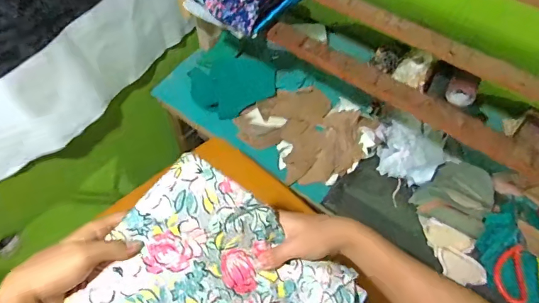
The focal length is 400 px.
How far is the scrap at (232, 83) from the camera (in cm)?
100.0
